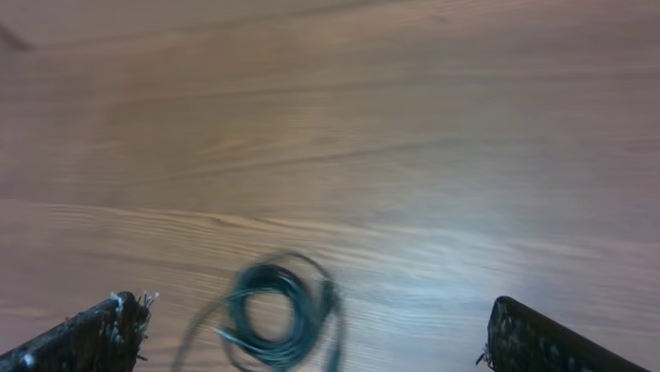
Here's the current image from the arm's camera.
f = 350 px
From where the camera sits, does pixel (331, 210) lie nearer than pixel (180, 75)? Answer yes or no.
Yes
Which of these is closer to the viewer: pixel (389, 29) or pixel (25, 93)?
Pixel (389, 29)
